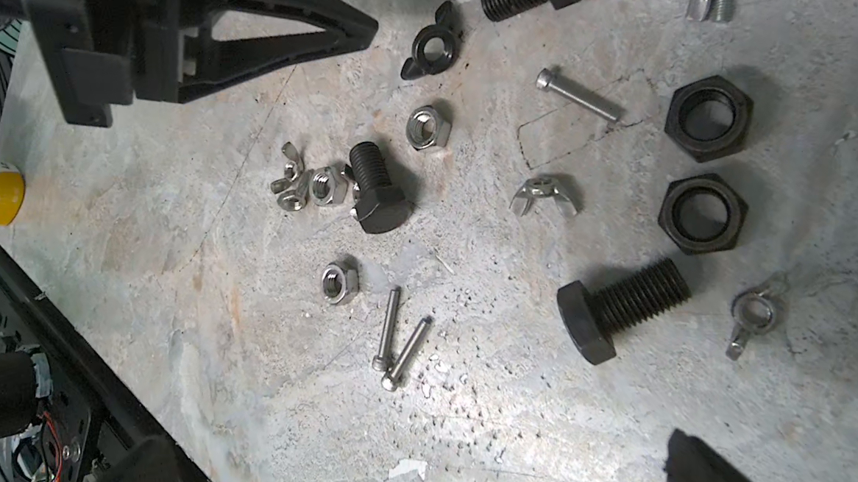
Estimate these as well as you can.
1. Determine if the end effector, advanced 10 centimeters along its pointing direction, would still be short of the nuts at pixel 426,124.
Yes.
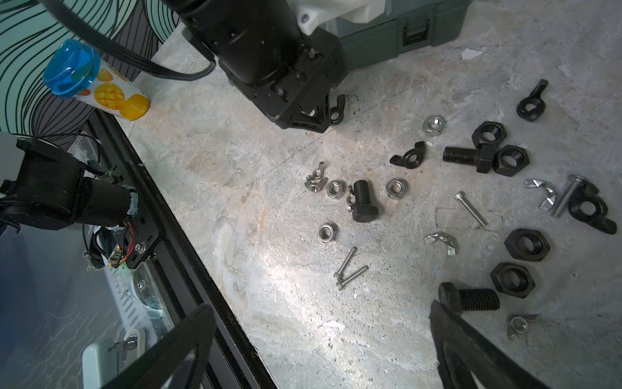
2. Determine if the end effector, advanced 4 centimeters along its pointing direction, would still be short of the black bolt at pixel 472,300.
Yes.
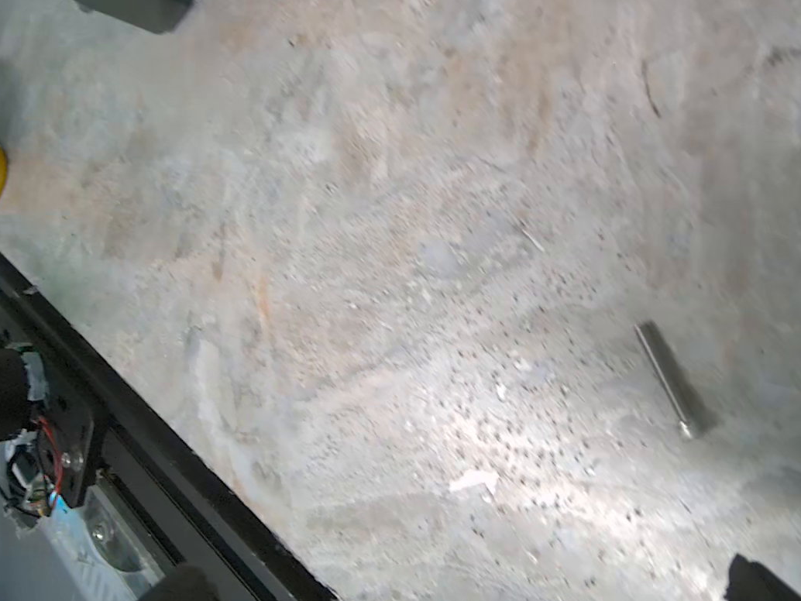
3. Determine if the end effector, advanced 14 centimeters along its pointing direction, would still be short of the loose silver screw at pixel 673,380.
No.
